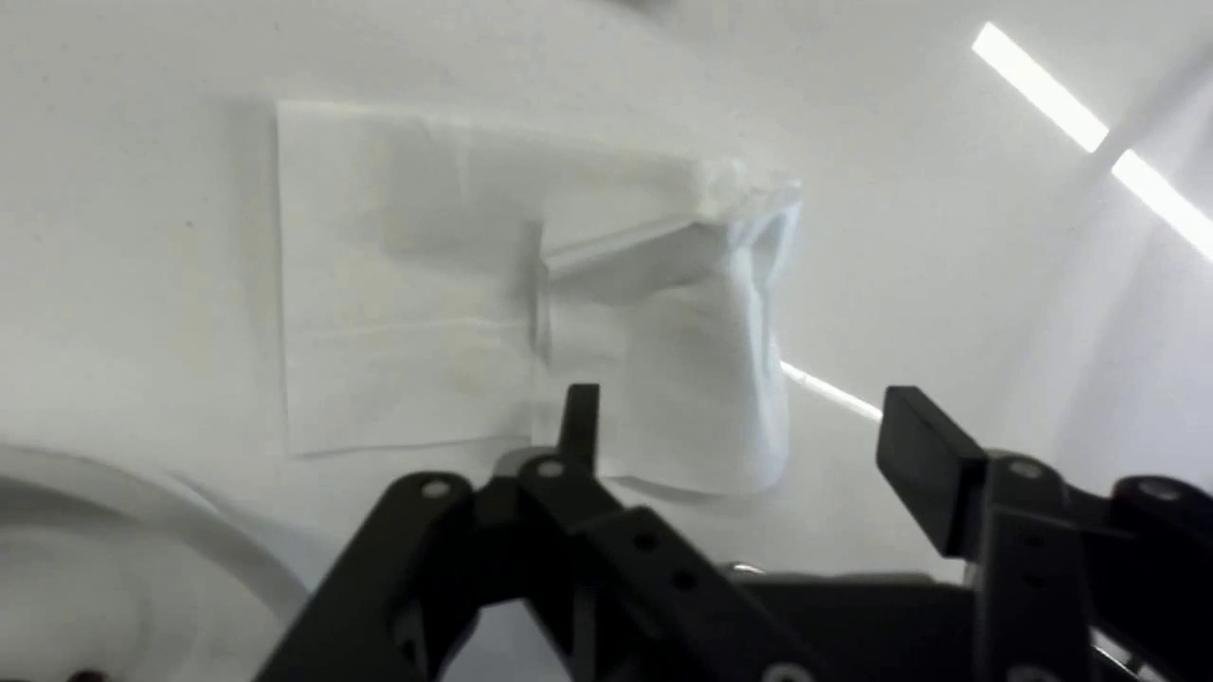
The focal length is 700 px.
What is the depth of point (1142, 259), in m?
0.242
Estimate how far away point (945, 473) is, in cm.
13.4
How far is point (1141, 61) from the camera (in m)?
0.214
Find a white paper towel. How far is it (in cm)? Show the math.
Position in the image: (519, 261)
Endpoints: (283, 276), (766, 320)
Apparent size = sqrt((766 - 283)^2 + (320 - 276)^2) = 485 px
Actual size: about 12.4 cm
Distance = focal length * actual size / apparent size = 700 * 12.4 / 485 = 17.9 cm
